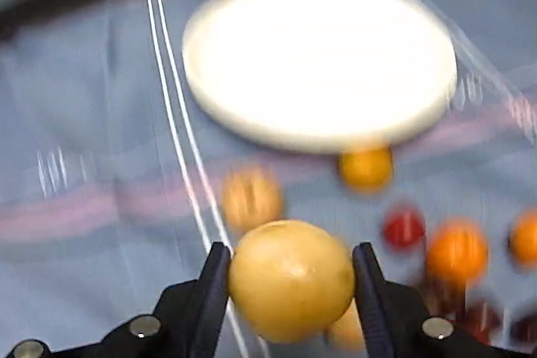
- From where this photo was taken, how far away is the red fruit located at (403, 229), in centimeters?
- 25.8 centimeters
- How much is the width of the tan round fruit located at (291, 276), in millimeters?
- 35 millimeters
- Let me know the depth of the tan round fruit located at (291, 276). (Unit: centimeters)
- 9.9 centimeters
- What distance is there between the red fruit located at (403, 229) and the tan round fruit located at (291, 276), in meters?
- 0.178 meters
